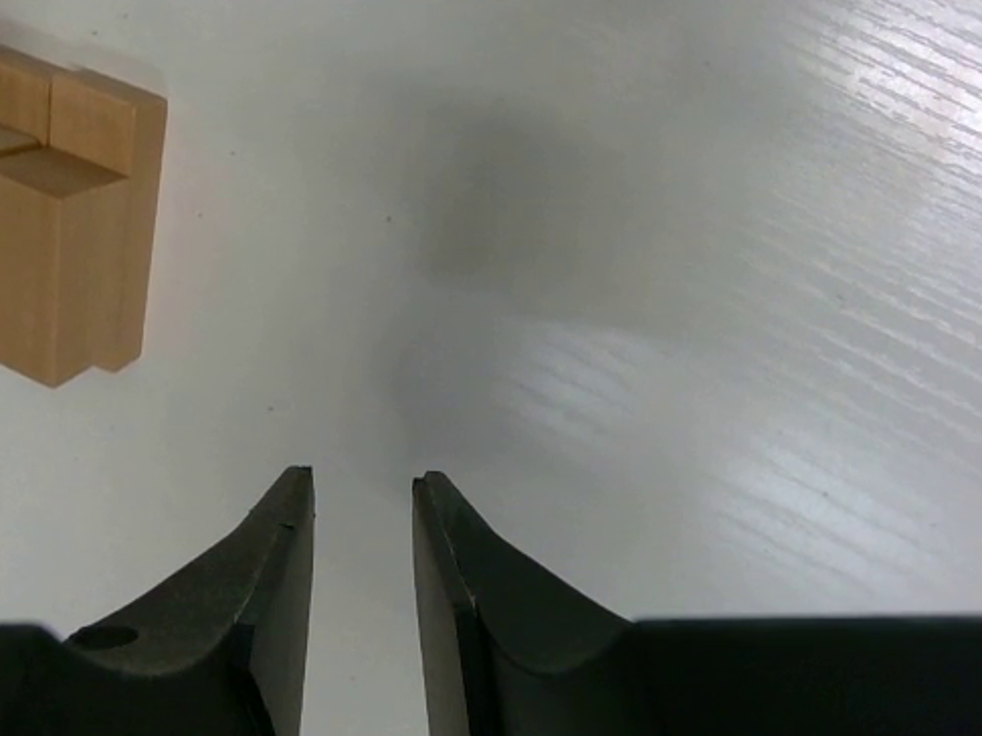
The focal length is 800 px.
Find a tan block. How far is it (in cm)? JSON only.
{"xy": [49, 209], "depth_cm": 17.3}
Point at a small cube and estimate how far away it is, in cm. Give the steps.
Pixel: (9, 81)
Edges: (1, 124), (26, 56)
Span in pixels = √((26 − 1)² + (124 − 56)²) = 72 px
Physical span ≈ 1.8 cm
Distance from the camera = focal length × physical span ÷ span in pixels = 800 × 1.8 ÷ 72 = 20.0 cm
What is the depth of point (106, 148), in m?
0.19
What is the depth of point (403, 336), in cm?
19.5
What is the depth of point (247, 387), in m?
0.22
